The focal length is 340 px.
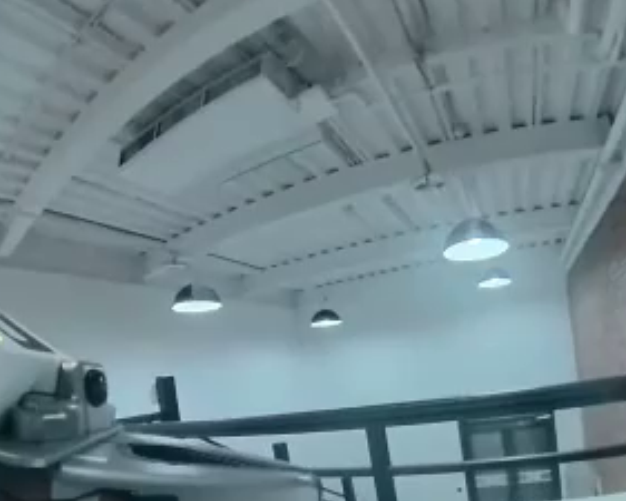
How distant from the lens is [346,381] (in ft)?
19.17

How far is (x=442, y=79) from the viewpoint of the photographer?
2.31 meters

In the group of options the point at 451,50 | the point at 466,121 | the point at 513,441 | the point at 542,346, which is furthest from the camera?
the point at 513,441

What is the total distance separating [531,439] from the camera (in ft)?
15.83

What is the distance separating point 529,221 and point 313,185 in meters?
2.92

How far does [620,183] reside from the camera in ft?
6.96

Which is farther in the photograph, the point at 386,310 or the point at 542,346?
the point at 386,310

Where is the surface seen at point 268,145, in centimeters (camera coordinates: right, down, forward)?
(-32.7, -72.7, 257.3)

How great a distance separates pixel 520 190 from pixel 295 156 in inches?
103.34

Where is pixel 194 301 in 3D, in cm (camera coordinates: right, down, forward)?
(-124.9, 48.5, 376.8)

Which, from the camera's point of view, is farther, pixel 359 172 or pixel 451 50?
pixel 359 172

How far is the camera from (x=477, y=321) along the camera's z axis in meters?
4.93

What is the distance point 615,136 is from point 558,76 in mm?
620

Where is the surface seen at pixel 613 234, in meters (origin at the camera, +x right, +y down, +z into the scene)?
(2.704, -0.350, 2.371)

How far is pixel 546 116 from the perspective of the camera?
2.44 metres

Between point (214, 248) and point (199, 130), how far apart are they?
7.331 ft

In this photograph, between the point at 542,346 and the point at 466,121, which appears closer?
the point at 466,121

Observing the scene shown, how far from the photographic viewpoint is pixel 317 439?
18.101 feet

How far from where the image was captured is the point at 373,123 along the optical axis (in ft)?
9.32

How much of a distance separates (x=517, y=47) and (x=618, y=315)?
8.538 ft

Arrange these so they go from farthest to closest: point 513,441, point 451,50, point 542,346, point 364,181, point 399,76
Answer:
point 513,441, point 542,346, point 364,181, point 399,76, point 451,50

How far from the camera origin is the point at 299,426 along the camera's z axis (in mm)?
1216

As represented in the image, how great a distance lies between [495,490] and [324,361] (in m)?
4.48
